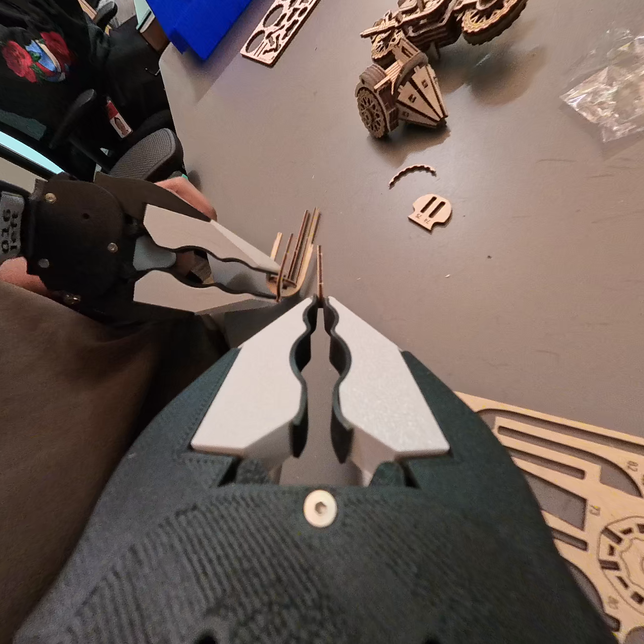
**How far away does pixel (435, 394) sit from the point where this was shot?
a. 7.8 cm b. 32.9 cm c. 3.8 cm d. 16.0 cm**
a.

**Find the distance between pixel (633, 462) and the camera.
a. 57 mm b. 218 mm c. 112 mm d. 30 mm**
c.

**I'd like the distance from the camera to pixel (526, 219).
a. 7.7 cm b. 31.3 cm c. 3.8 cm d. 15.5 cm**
d.

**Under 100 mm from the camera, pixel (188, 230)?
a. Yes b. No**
b.

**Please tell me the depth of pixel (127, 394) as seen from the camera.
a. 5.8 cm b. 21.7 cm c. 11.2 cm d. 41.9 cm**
b.

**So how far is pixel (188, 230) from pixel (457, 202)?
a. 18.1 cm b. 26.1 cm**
a.

